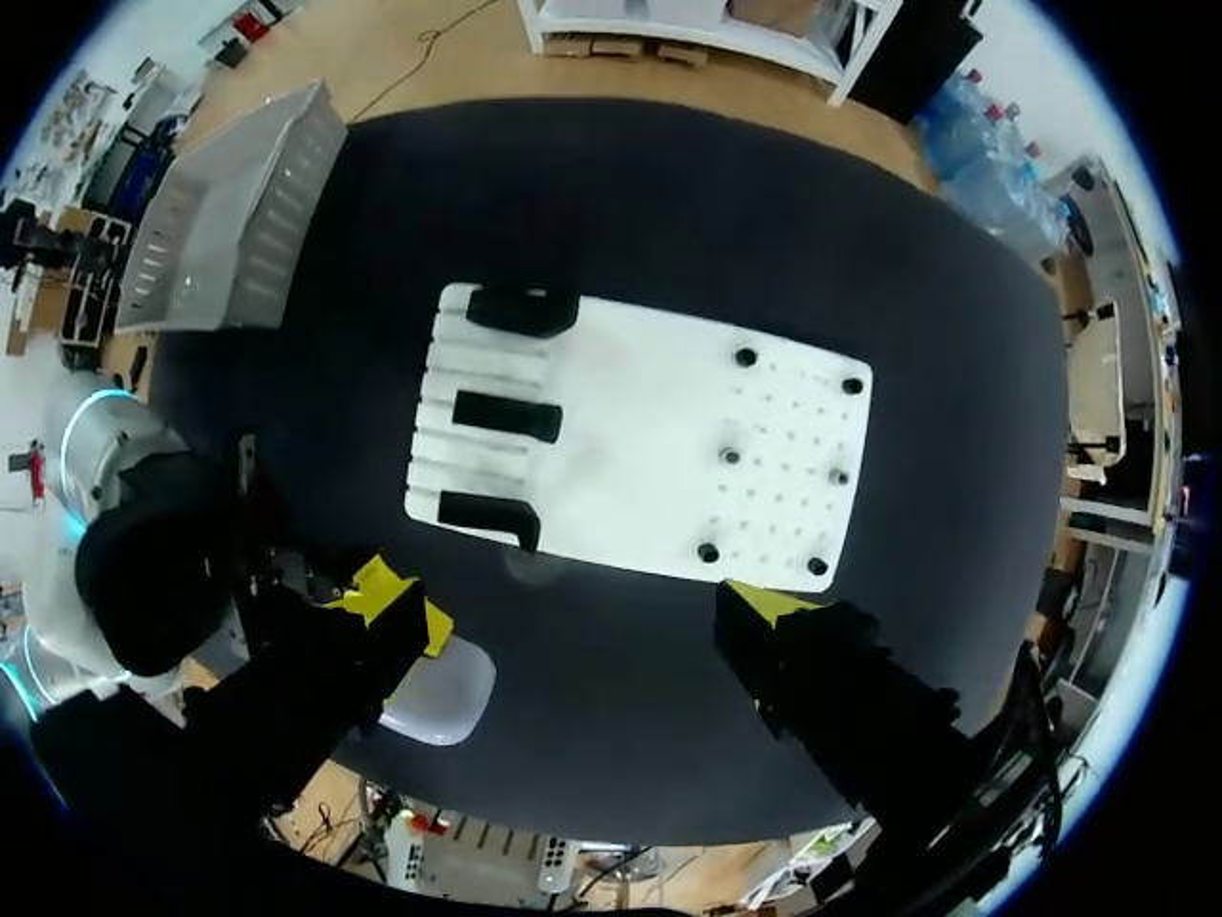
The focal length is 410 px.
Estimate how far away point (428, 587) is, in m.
0.260
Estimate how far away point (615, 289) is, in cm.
24.1
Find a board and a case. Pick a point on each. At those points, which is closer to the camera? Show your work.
Board: pixel (631, 440), depth ≈ 23.8 cm
Case: pixel (436, 694), depth ≈ 9.9 cm
Compare the depths: 9.9 < 23.8
Closer to the camera: case
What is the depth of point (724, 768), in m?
0.246
